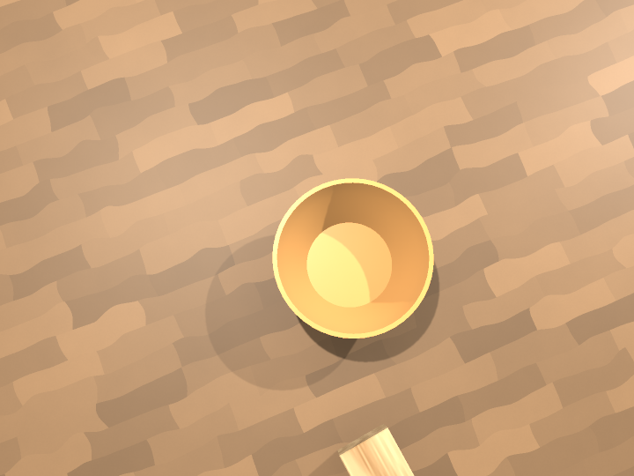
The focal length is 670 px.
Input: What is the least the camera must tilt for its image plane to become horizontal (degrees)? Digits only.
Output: 9
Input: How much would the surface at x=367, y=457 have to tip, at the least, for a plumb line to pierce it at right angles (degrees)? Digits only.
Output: 0
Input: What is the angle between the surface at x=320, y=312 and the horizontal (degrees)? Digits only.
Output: 64
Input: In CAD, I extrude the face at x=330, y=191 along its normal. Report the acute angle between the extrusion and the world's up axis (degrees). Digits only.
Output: 68
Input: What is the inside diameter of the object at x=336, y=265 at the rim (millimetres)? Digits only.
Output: 78
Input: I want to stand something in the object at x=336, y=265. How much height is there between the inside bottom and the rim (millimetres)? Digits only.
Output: 32
